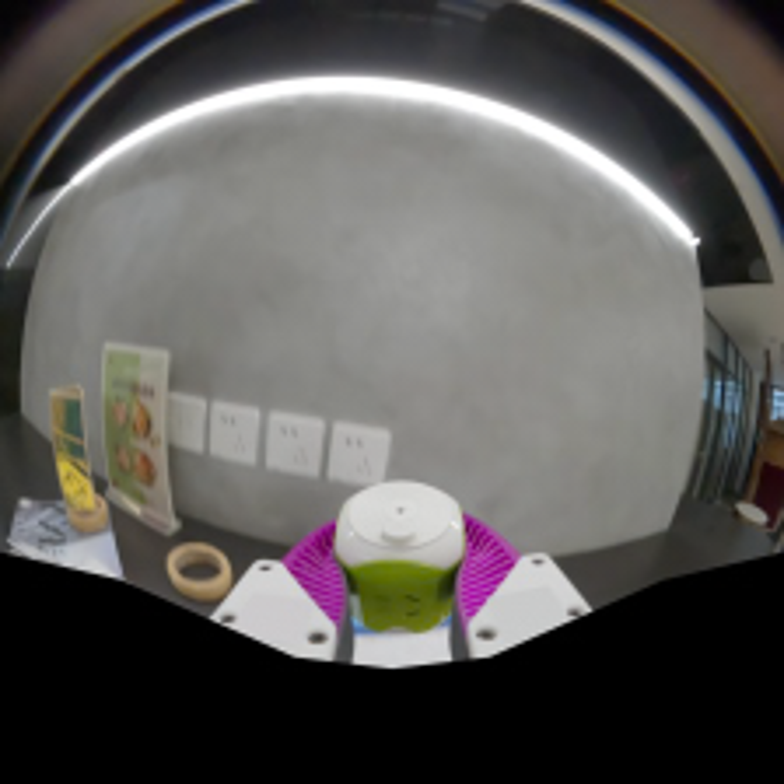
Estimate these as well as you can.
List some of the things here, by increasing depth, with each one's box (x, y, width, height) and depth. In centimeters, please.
beige tape roll: [168, 542, 63, 60], 27.8 cm
white wall socket: [168, 392, 38, 63], 43.1 cm
white wall socket: [210, 402, 52, 64], 43.9 cm
white wall socket: [266, 413, 60, 67], 44.8 cm
white wall socket: [329, 420, 63, 66], 45.7 cm

